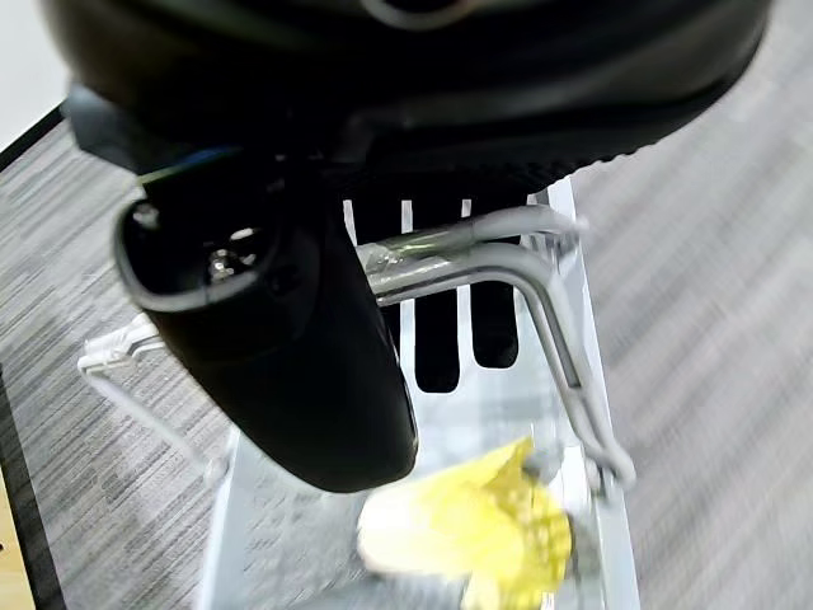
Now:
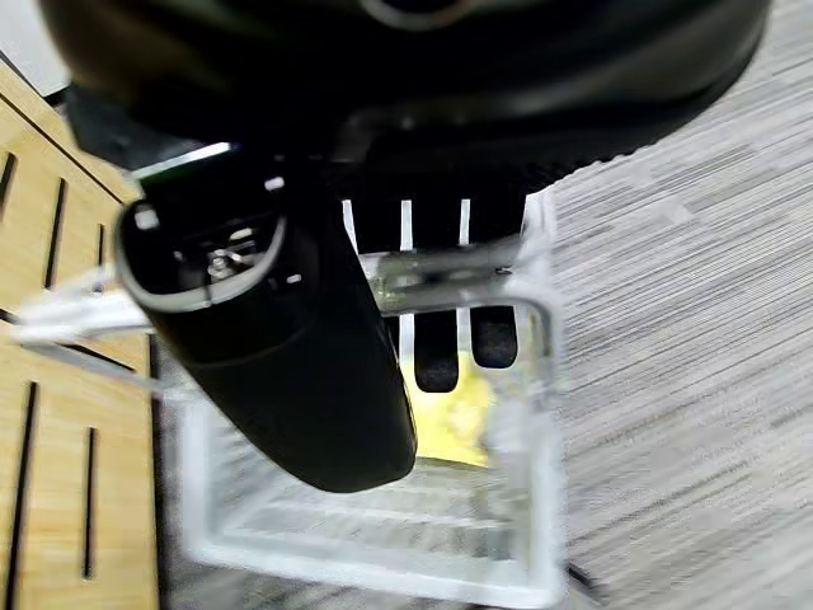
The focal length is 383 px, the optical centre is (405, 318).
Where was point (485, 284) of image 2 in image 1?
moved
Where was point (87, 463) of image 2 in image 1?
out of view
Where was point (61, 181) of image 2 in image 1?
out of view
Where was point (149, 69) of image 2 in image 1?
on the gripper
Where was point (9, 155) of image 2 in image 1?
out of view
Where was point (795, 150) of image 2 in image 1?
hidden
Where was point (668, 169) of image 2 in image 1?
hidden
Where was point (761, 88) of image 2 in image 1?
hidden
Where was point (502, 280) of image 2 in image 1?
moved
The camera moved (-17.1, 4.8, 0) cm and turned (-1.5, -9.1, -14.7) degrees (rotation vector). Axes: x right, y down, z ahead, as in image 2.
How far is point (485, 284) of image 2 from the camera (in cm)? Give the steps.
Same point in image 1: it moved, so can't triangulate
Depth ≈ 9.5 cm
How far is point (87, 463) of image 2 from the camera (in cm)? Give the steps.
Same point in image 1: out of view, so can't triangulate
Depth ≈ 54.0 cm
